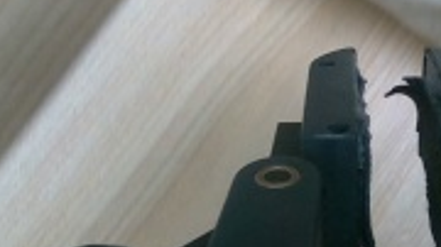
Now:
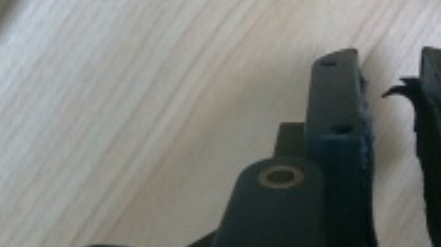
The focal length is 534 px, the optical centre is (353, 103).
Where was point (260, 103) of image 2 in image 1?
[251, 142]
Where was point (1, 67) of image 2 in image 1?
[60, 107]
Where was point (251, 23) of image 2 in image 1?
[247, 81]
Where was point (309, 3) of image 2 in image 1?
[292, 68]
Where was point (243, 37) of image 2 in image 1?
[241, 92]
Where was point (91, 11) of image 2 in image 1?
[129, 68]
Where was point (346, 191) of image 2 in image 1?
on the gripper
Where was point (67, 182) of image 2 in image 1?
[101, 196]
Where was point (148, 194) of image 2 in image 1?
[161, 208]
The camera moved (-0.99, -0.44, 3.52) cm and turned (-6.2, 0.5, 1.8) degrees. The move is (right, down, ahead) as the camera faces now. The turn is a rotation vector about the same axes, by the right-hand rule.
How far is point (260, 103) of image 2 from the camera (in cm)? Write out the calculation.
Same point in image 1: (251, 142)
Lens distortion: small
Corrected for the turn = (251, 142) rotated by (6.2, -0.5, -1.8) degrees = (247, 87)
Disparity in y = 87 - 103 = -16 px
Pixels from centre = 87 - 103 = -16 px
Depth = (focal length * move down - pixels from centre * move ahead) / disparity = (534 * (-0.44) - (-16) * 3.52) / (-16) = (-234.96 - (-56.32)) / (-16) = -178.64 / (-16) = 11.2 cm
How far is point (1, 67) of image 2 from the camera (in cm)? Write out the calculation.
Same point in image 1: (60, 107)
Lens distortion: small
Corrected for the turn = (60, 107) rotated by (6.2, -0.5, -1.8) degrees = (52, 58)
Disparity in x = 52 - 1 = 51 px
Pixels from centre = 52 - 353 = -301 px
Depth = (focal length * move right - pixels from centre * move ahead) / disparity = (534 * (-0.99) - (-301) * 3.52) / 51 = (-528.66 - (-1059.52)) / 51 = 530.86 / 51 = 10.4 cm
